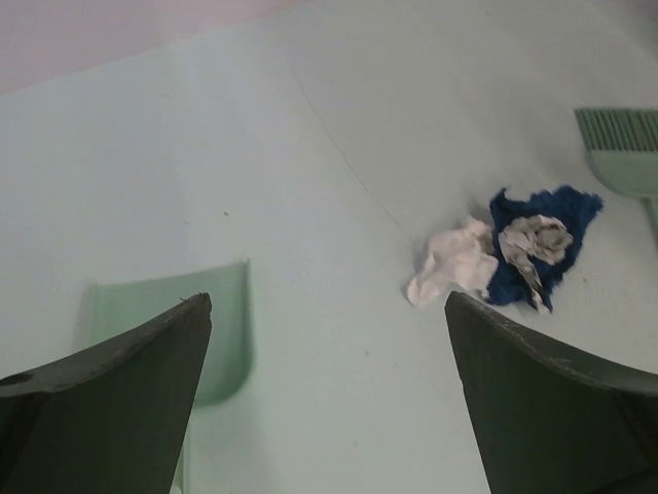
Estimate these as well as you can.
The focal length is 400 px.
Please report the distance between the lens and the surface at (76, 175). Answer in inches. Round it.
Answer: 16 inches
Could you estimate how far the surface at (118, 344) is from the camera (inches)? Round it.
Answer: 4 inches
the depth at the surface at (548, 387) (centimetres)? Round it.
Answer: 8 centimetres
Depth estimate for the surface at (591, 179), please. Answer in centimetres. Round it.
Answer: 41 centimetres
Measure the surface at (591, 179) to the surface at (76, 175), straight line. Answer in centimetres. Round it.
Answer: 53 centimetres
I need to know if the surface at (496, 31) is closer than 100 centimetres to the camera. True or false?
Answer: True
